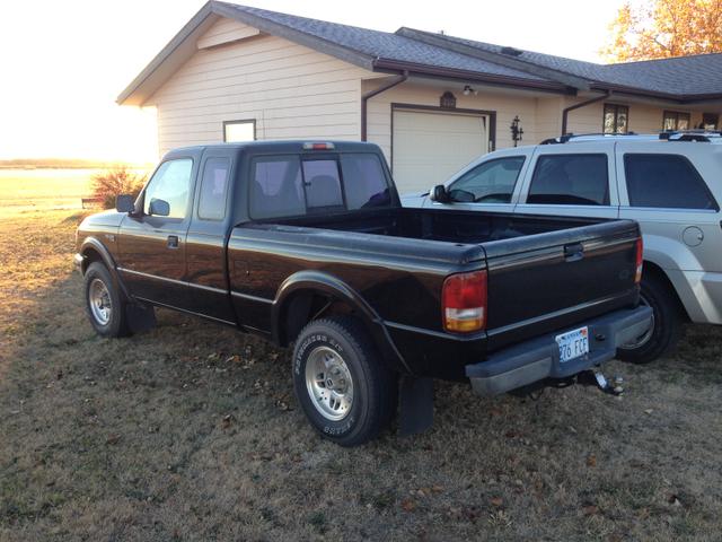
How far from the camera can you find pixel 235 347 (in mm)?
6047

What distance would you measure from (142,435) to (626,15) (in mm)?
37164

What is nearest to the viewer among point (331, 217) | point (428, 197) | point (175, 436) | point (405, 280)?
point (405, 280)

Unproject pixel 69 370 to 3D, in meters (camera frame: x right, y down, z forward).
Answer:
(-2.49, 0.85, 5.49)

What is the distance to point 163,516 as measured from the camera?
337 centimetres

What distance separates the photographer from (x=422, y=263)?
3373 mm

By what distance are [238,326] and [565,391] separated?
2522mm

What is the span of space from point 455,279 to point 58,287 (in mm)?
7282

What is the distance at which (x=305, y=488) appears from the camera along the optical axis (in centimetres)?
364

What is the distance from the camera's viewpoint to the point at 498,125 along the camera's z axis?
41.6 feet

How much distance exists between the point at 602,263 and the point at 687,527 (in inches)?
61.2

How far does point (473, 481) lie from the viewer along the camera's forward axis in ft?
12.1

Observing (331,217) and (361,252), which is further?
(331,217)

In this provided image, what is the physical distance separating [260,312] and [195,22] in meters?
10.3

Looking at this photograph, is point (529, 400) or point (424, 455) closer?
point (424, 455)

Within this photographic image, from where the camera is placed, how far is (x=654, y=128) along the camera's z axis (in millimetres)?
16922

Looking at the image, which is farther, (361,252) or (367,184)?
(367,184)

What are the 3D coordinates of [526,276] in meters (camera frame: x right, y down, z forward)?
(0.90, 0.03, 3.48)

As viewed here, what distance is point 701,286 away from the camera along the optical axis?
16.5 ft

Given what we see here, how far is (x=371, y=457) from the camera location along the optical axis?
3.96 m

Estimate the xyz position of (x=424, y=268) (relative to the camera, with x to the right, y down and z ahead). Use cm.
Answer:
(33, -1, 335)

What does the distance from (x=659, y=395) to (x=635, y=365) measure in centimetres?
71

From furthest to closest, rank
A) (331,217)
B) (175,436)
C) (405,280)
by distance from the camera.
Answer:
(331,217)
(175,436)
(405,280)
